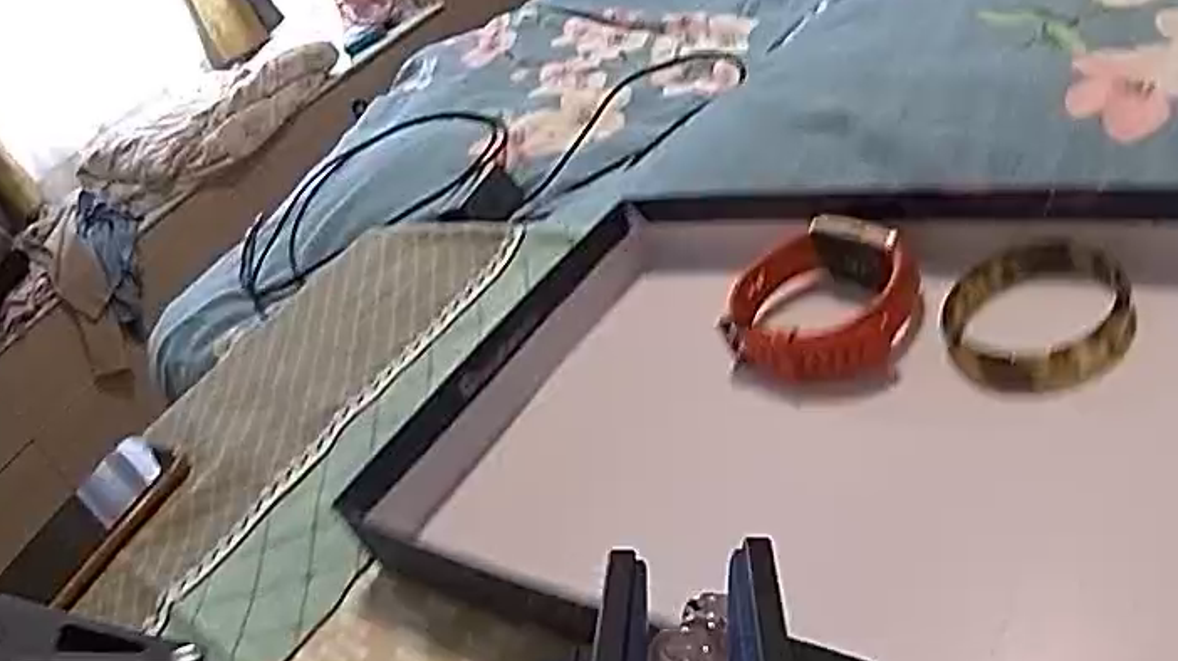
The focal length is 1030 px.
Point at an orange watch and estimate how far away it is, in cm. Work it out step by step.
Position in the image: (854, 252)
Edges: (750, 364), (907, 249)
Size in pixels = sqrt((907 - 750)**2 + (364 - 249)**2) = 195 px
Real size ~ 6.7 cm
Distance from the camera = focal length * real size / size in pixels = 1030 * 6.7 / 195 = 35.4 cm
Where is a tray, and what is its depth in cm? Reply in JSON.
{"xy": [1096, 586], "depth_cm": 23.3}
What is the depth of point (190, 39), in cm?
242.7
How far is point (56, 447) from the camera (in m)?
1.905
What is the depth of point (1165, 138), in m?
0.483
